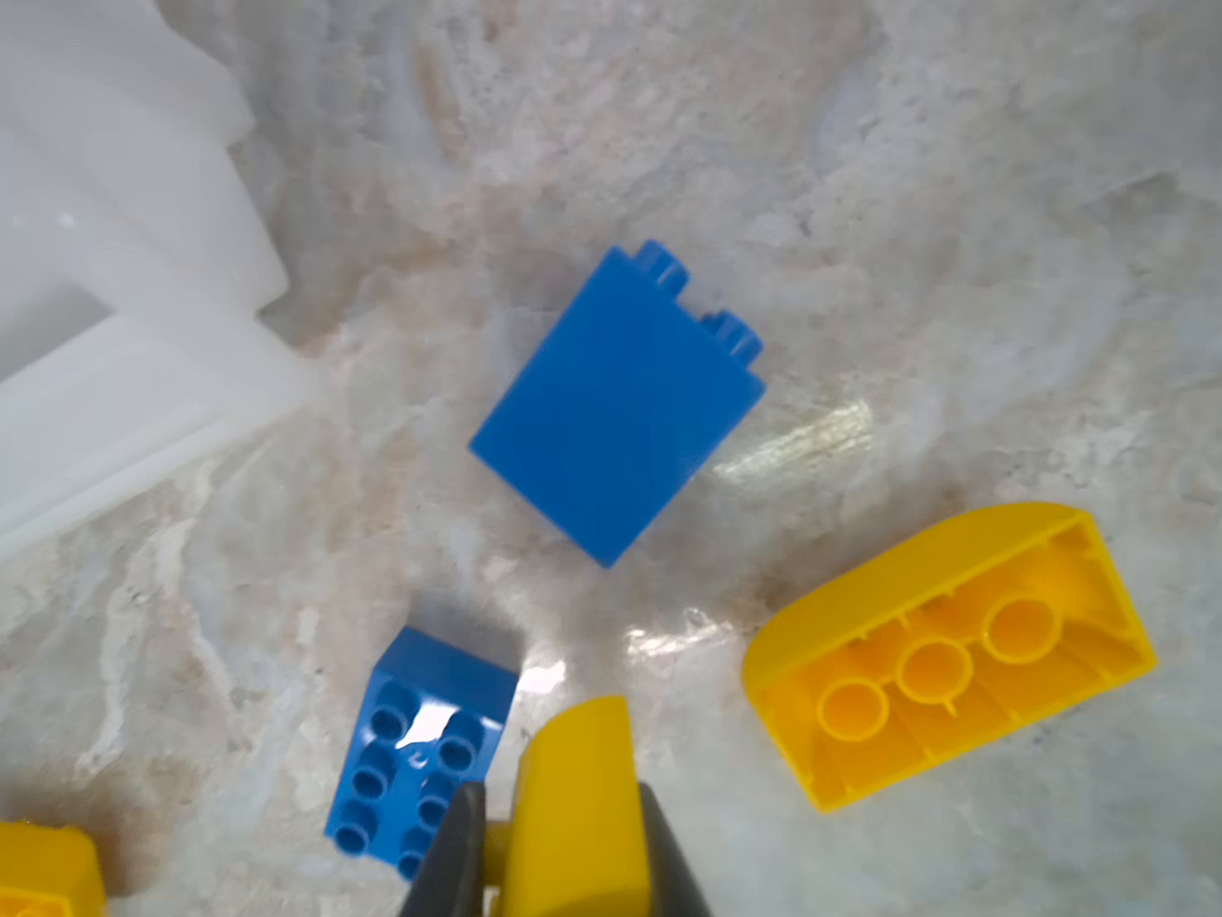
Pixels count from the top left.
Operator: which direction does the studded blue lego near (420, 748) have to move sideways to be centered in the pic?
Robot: Right
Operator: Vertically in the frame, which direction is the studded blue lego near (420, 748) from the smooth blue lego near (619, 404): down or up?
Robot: Down
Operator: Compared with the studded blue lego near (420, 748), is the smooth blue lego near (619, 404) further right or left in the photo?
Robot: Right
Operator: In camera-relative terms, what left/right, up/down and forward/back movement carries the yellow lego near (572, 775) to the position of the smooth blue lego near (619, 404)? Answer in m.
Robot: Right by 0.008 metres, then up by 0.053 metres, then forward by 0.006 metres
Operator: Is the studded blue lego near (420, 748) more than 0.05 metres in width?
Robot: Nope
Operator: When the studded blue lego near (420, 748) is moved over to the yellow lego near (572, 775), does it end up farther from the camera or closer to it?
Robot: Closer
